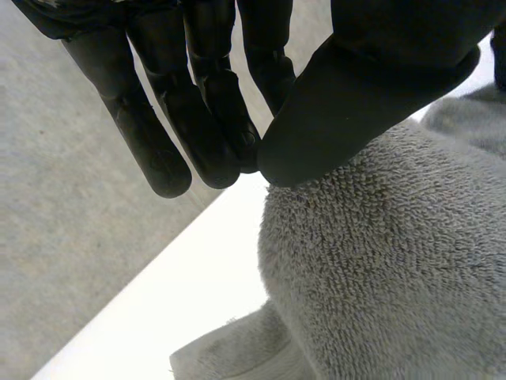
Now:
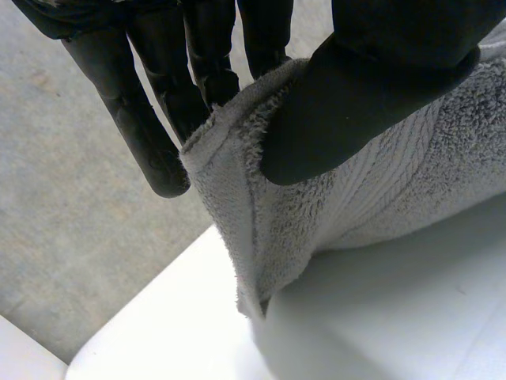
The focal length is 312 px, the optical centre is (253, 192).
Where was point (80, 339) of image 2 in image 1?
out of view
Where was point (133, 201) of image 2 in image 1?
[49, 255]
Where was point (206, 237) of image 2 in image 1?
[133, 287]
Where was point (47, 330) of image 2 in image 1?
out of view
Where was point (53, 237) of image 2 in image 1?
out of view
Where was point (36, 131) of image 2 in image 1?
out of view
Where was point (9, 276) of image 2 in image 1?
out of view
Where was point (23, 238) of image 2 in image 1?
out of view
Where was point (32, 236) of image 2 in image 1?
out of view
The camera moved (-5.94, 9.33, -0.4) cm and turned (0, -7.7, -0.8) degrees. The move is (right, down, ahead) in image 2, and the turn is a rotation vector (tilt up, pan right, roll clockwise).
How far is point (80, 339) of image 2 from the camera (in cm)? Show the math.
Same point in image 1: out of view, so can't triangulate
Depth by eye ~ 58.8 cm
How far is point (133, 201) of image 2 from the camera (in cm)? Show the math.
Same point in image 1: (49, 255)
Lens distortion: small
Without the rotation = (49, 255) rotated by (0, 7.7, 0.8) degrees = (104, 248)
Disparity in y = 248 - 201 = 47 px
Pixels from centre = 248 - 192 = 56 px
Depth = (focal length * move down - pixels from centre * move ahead) / disparity = (312 * 9.33 - 56 * (-0.4)) / 47 = (2910.96 - (-22.4)) / 47 = 2933.36 / 47 = 62.4 cm
